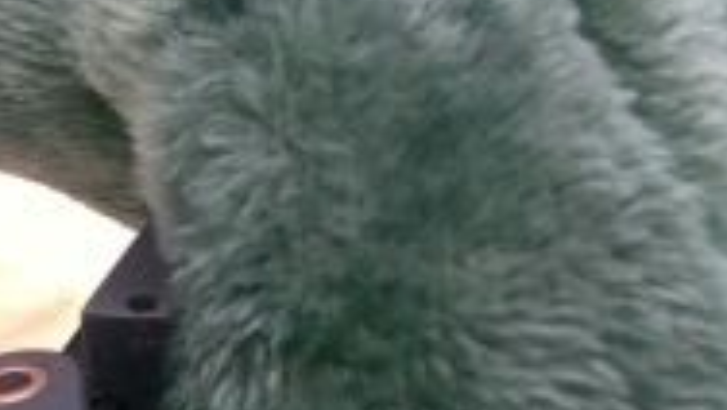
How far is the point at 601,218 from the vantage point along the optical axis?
2.30 inches

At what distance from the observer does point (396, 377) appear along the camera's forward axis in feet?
0.192

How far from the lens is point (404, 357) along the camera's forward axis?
2.31 inches

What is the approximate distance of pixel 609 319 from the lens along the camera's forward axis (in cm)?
5.7

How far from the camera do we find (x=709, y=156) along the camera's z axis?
0.061 metres

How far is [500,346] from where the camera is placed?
0.057m

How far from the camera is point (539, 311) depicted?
2.27 inches

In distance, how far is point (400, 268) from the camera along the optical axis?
0.198ft

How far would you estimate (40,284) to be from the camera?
24.2 cm
